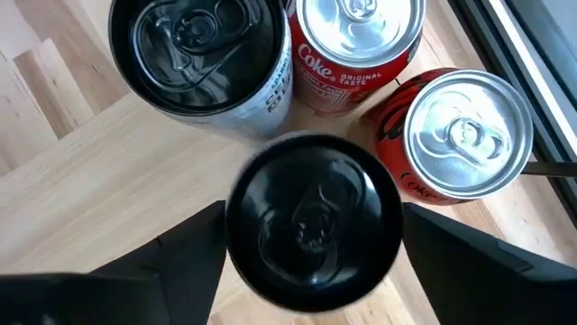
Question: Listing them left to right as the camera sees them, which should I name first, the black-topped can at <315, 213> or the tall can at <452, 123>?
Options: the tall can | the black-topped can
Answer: the black-topped can

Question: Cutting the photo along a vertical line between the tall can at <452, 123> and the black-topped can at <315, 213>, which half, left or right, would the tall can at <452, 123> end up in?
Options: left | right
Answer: right

